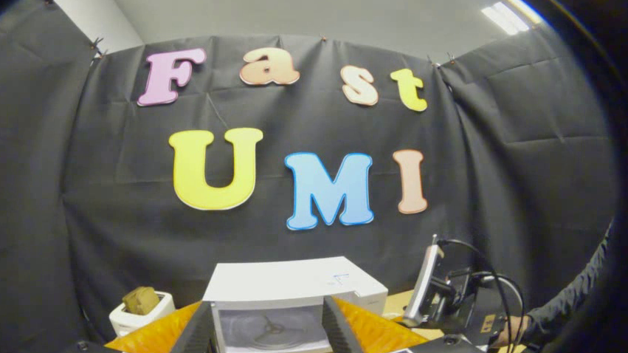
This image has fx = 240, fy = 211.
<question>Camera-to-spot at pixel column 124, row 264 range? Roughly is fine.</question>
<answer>594 millimetres</answer>
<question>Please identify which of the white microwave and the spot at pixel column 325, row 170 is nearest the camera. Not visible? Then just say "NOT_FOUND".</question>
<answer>the white microwave</answer>
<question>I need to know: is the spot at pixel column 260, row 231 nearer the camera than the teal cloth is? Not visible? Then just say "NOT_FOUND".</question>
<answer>NOT_FOUND</answer>
